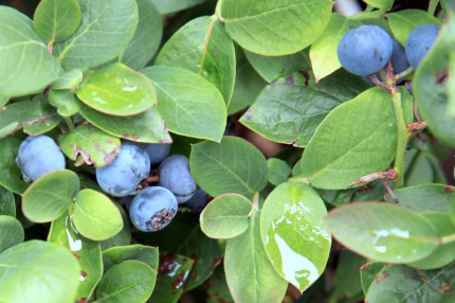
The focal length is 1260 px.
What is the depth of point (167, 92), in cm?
34.5
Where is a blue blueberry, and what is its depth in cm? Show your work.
Pixel: (124, 171)
Opposite edges: (105, 191), (144, 150)
Span in the image = √((144 − 105)² + (191 − 150)²) = 57 px
Physical span ≈ 1.5 cm
Distance = focal length × physical span / span in the image = 1260 × 1.5 / 57 = 33.2 cm
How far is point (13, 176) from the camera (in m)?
0.33
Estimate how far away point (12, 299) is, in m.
0.29
